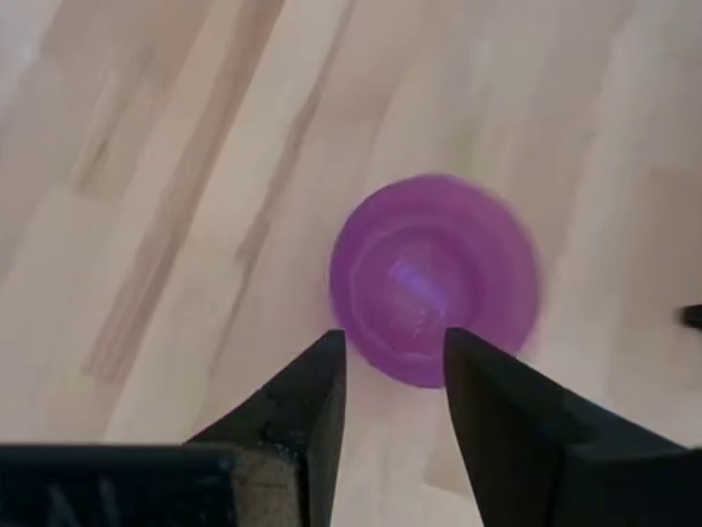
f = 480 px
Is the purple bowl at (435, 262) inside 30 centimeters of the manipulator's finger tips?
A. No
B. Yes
B.
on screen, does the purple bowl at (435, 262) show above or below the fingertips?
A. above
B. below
A.
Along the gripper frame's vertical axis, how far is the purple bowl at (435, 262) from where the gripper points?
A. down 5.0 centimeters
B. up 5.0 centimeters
A.
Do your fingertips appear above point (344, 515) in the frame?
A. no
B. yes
B.
